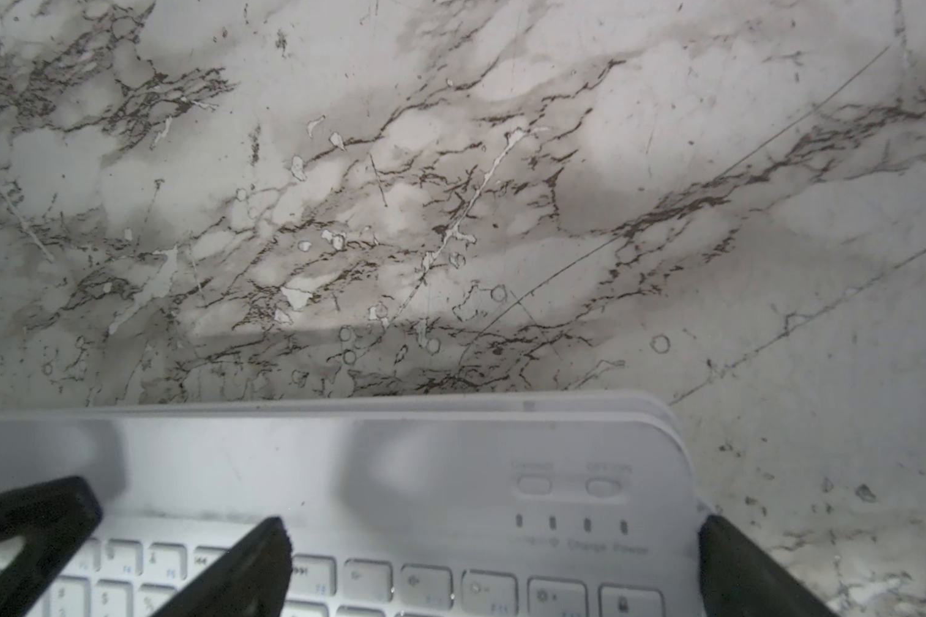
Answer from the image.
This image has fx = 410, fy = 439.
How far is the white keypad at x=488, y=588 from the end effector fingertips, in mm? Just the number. 11
